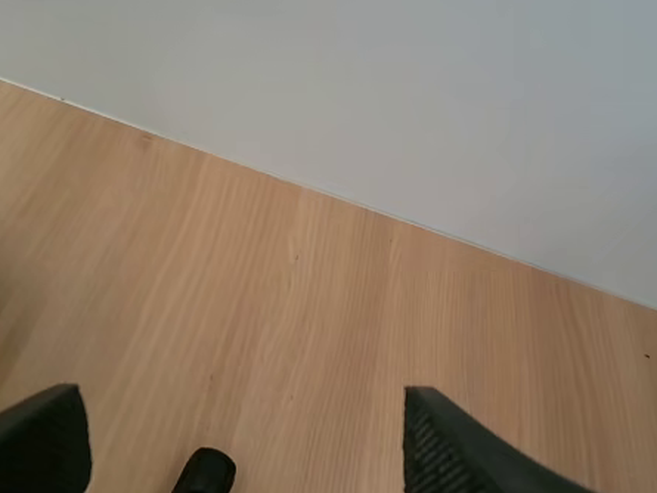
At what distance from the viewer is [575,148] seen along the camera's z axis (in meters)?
0.407

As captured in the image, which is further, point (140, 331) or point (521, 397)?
point (521, 397)

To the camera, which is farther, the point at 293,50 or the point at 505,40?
the point at 293,50

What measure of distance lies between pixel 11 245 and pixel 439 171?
12.08 inches

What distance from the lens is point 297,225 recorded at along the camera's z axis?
0.449 meters

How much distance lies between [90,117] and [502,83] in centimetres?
31.0

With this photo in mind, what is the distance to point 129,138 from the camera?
1.465 ft

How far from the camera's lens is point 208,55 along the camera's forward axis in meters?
0.394

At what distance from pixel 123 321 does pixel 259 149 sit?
0.174 metres

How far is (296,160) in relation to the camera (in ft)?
1.497

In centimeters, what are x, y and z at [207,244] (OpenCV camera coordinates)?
(-8.8, -0.2, 41.2)

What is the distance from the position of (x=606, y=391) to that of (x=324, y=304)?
0.765 ft

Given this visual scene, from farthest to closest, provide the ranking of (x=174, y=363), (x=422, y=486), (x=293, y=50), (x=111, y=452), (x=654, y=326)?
(x=654, y=326) → (x=293, y=50) → (x=174, y=363) → (x=111, y=452) → (x=422, y=486)

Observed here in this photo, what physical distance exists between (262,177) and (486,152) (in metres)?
0.176

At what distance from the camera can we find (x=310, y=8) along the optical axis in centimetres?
35.7

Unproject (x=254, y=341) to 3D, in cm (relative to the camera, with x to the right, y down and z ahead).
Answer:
(-4.9, 6.3, 37.9)

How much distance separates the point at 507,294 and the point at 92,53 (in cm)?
37.2

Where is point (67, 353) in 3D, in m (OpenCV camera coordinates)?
(-0.156, 0.064, 0.335)

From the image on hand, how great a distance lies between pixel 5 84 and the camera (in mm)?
439

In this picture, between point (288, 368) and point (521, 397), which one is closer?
point (288, 368)

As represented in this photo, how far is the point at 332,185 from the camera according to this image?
472 millimetres

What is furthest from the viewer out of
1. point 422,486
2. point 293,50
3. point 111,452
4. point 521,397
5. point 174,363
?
point 521,397

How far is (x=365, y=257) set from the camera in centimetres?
45.1
